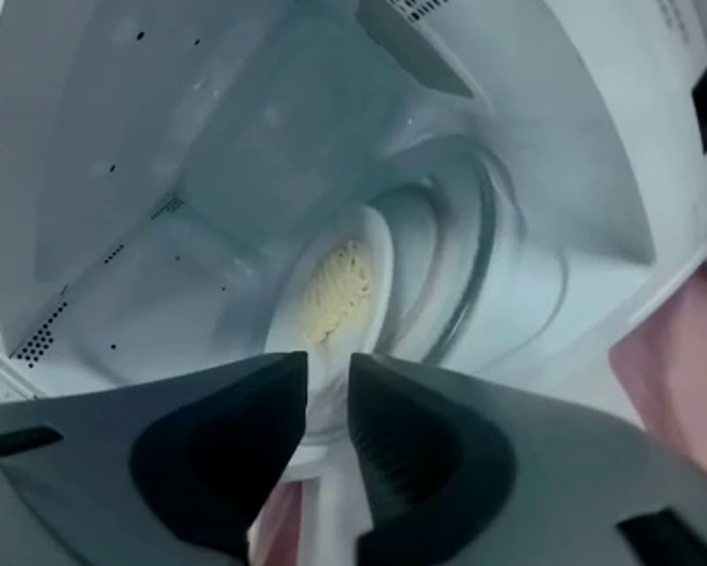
<question>depth from camera for the surface at column 481, row 55
Tell me briefly.</question>
<answer>6 cm, roughly.</answer>
<question>Compare the surface at column 521, row 274 with the surface at column 172, row 151: which one is closer to the camera? Tell me briefly.</question>
<answer>The surface at column 521, row 274, it seems.</answer>
<question>Depth to the surface at column 304, row 93, please. Answer in a sentence.</question>
<answer>It's 23 cm away.</answer>
<question>What depth does the camera see the surface at column 547, row 259 at? Tell me briefly.</question>
<answer>Depth: 10 cm.</answer>
<question>Depth estimate for the surface at column 236, row 353, please. Answer in a sentence.</question>
<answer>It's roughly 27 cm from the lens.</answer>
<question>Work out how far the surface at column 540, row 287 is from the camera's viewpoint. Tell me briefly.</question>
<answer>10 cm or so.</answer>
<question>How far would I have to move to get from the surface at column 304, row 93 to the surface at column 172, row 151 in a straight line? Answer in a sentence.</question>
<answer>That's roughly 15 cm.</answer>
